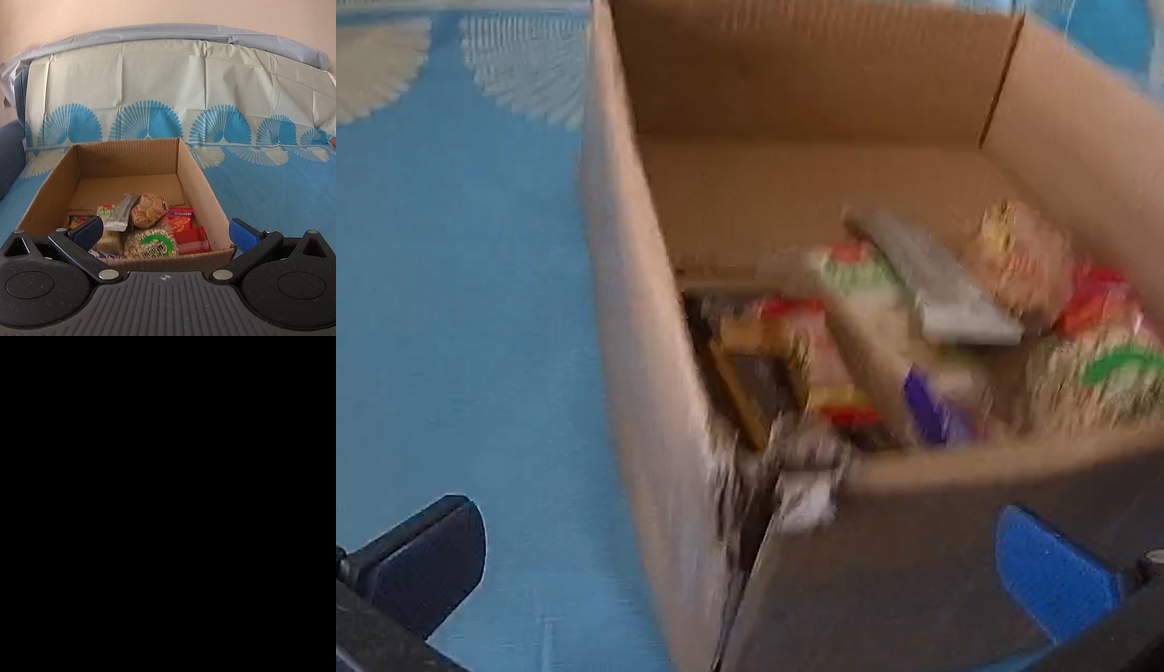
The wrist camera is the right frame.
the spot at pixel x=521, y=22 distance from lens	580mm
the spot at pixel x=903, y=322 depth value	317mm
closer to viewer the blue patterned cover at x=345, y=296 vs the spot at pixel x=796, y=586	The spot at pixel x=796, y=586
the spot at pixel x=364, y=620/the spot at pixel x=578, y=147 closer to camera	The spot at pixel x=364, y=620
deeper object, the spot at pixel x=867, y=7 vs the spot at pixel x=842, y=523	The spot at pixel x=867, y=7
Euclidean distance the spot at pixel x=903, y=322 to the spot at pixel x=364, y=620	266mm
